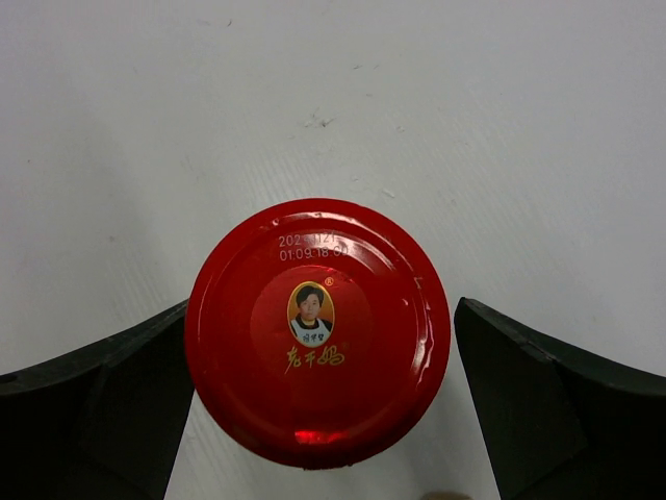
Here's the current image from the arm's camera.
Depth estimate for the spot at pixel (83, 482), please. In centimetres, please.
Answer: 7.8cm
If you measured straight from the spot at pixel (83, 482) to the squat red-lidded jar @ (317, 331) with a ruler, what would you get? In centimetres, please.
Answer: 5.4cm
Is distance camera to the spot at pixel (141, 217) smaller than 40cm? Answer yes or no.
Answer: yes
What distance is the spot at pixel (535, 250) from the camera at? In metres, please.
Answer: 0.237m
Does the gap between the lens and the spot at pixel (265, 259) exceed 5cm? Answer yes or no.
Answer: yes
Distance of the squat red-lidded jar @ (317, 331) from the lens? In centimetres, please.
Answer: 9.4cm
